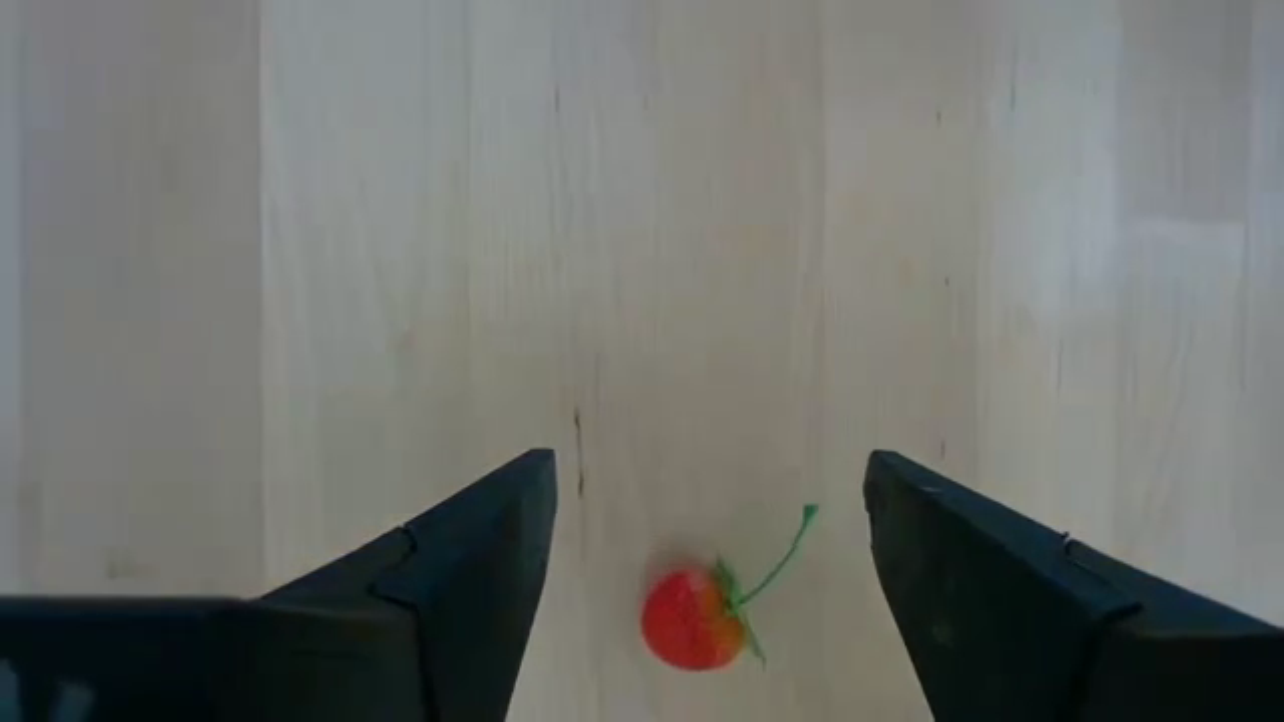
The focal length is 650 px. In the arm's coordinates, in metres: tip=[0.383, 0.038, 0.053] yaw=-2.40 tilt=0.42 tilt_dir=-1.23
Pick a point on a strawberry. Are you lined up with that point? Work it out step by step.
Strawberry: pixel (691, 616)
Where the gripper would land: (647, 449)
Error right in the image ≈ 0.010 m
Error up in the image ≈ -0.043 m
Image right, in the arm's axes = (cos(yaw), sin(yaw)) = (cos(-2.40), sin(-2.40)) = (-0.737, -0.675)
Image up, in the arm's axes = (-sin(yaw), cos(yaw)) = (0.675, -0.737)
Move = error right * image right + error up * image up = 0.010 * (-0.737, -0.675) + (-0.043) * (0.675, -0.737) = (-0.036, 0.025) m
Target = tip + move = (0.383, 0.038) + (-0.036, 0.025) = (0.347, 0.063) m
Distance to move = sqrt((-0.036)^2 + 0.025^2) = 0.044 m
Lined up (within 0.02 m)? 0.044 >= 0.02, so no
